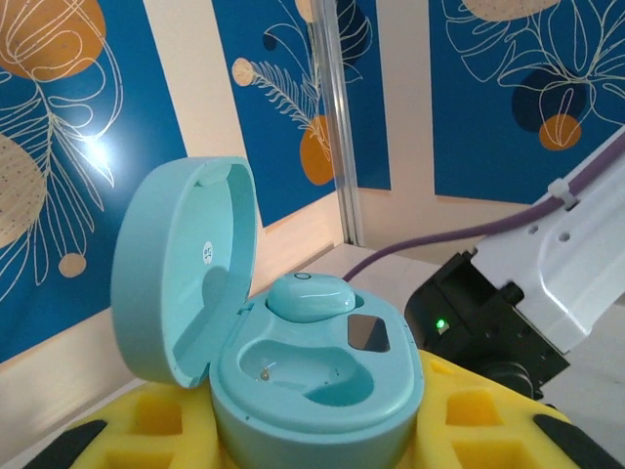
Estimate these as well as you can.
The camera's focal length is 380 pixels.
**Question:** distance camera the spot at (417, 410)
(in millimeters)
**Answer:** 62 millimeters

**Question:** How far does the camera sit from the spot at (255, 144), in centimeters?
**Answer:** 77 centimeters

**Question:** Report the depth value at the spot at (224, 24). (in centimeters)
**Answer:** 68 centimeters

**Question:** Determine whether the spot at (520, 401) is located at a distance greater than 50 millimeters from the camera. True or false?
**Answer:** true

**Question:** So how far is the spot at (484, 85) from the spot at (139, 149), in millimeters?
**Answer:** 609 millimeters

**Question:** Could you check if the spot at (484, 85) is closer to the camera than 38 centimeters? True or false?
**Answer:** false

